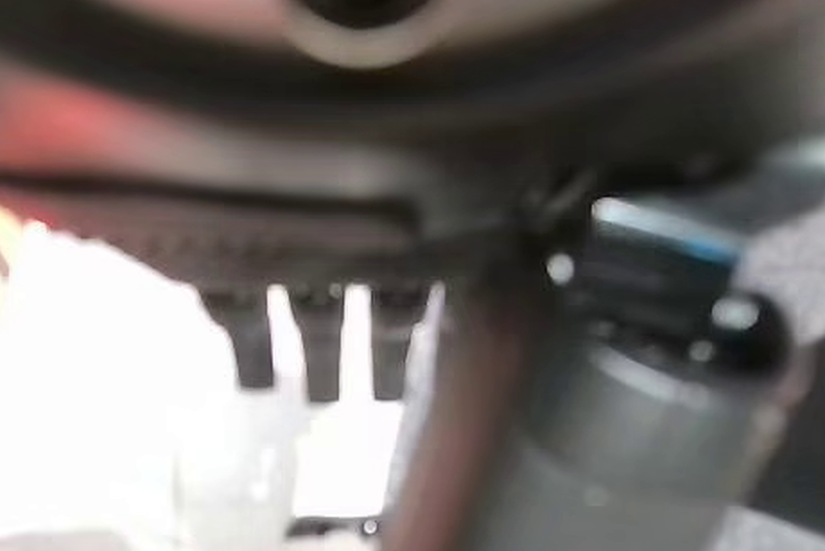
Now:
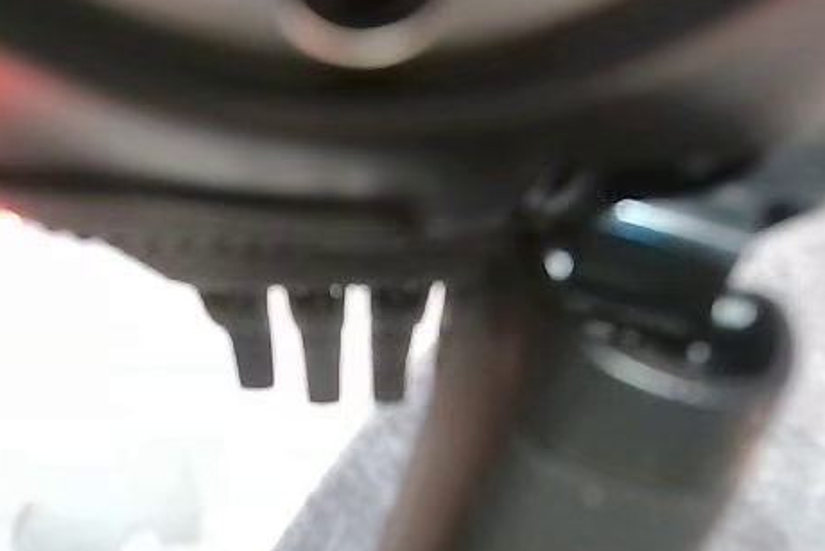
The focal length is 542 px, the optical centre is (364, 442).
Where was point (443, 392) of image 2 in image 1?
on the gripper
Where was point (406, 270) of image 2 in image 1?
on the gripper
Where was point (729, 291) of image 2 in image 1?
on the gripper
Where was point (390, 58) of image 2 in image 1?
on the gripper
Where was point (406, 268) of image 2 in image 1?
on the gripper
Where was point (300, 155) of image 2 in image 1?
on the gripper
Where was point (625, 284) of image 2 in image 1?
on the gripper
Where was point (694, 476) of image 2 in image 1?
on the gripper
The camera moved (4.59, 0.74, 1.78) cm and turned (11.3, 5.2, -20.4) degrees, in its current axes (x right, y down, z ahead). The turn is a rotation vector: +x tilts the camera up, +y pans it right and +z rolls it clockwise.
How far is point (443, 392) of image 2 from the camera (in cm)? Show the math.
In image 1: it moves with the camera, so can't triangulate
Estimated depth ~ 7.0 cm
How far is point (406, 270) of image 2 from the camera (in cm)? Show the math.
In image 1: it moves with the camera, so can't triangulate
Estimated depth ~ 6.3 cm
